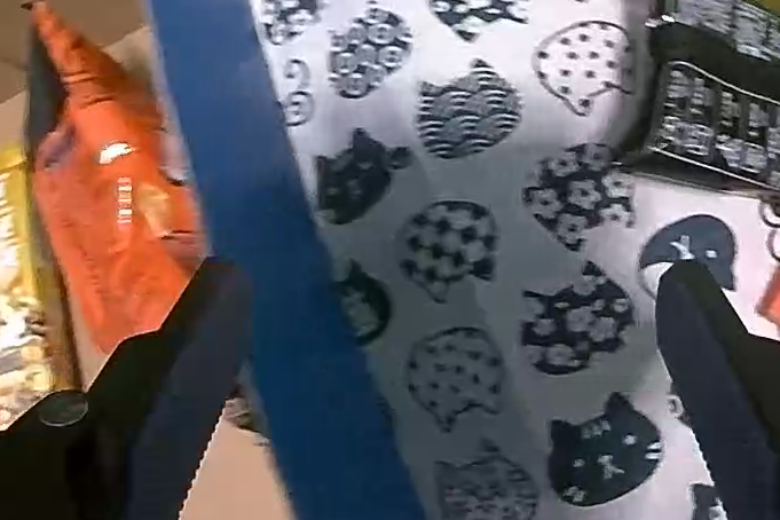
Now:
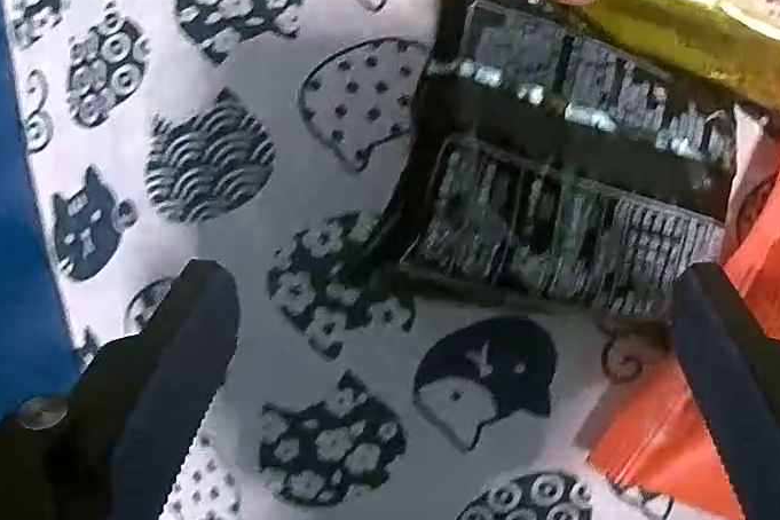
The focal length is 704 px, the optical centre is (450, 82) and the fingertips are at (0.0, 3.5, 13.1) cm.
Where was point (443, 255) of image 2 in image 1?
[675, 138]
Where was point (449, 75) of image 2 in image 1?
[663, 24]
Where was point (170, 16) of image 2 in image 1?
[425, 8]
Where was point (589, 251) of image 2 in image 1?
[764, 140]
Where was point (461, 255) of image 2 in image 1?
[685, 138]
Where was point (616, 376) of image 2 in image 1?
out of view
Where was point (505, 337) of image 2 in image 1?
[699, 230]
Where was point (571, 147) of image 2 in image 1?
[744, 71]
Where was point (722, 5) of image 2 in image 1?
out of view
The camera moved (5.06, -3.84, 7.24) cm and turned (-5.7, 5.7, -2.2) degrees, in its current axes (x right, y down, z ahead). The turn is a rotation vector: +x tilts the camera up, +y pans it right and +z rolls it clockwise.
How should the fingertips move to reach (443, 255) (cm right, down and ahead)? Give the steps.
Same point in image 1: (675, 138)
Lens distortion: small
Without the rotation = (675, 138) rotated by (5.7, -5.7, 2.2) degrees = (598, 74)
Shift in y = 74 - 255 = -181 px
Pixels from centre = 74 - 82 = -8 px
Depth = (focal length · move down - pixels from centre · move ahead) / shift = (704 · (-3.84) - (-8) · 7.24) / (-181) = (-2703.36 - (-57.92)) / (-181) = -2645.44 / (-181) = 14.6 cm
Right of the camera = (x - centre x) · depth / focal length = (443 - 450) · 14.6 / 704 = -0.1 cm
Down from the camera = (y - centre y) · depth / focal length = (255 - 82) · 14.6 / 704 = 3.6 cm
Offset = (right, down, depth) - fingertips = (-0.1, 3.6, 14.6) - (0.0, 3.5, 13.1) = (-0.1, 0.1, 1.5) cm
Would the fingertips close on that exact spot? maybe
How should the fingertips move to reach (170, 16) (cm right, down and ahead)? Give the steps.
Same point in image 1: (425, 8)
Lens distortion: too large to triangulate
Estimated depth ≈ 20.5 cm
Right of the camera ≈ -8.7 cm
Down from the camera ≈ -2.0 cm
Offset = (right, down, depth) - fingertips = (-8.7, -2.0, 20.5) - (0.0, 3.5, 13.1) = (-8.7, -5.5, 7.4) cm
Would the fingertips close on that exact spot? no
